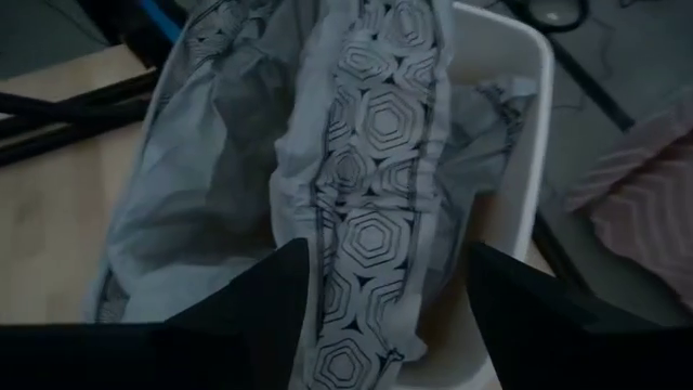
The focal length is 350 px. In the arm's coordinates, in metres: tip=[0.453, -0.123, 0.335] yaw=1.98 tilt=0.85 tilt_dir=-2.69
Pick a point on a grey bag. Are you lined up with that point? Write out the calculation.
Grey bag: pixel (374, 206)
Going straight down, the gripper lands at: (382, 262)
Gap right in the image ≈ -0.002 m
Gap up in the image ≈ 0.018 m
Image right, in the arm's axes = (cos(yaw), sin(yaw)) = (cos(1.98), sin(1.98)) = (-0.398, 0.917)
Image up, in the arm's axes = (-sin(yaw), cos(yaw)) = (-0.917, -0.398)
Move = gap right * image right + gap up * image up = -0.002 * (-0.398, 0.917) + 0.018 * (-0.917, -0.398) = (-0.016, -0.009) m
Target = tip + move = (0.453, -0.123) + (-0.016, -0.009) = (0.437, -0.132) m
Length of the move = sqrt((-0.016)^2 + (-0.009)^2) = 0.018 m
Lined up (within 0.02 m)? 0.018 < 0.02, so yes
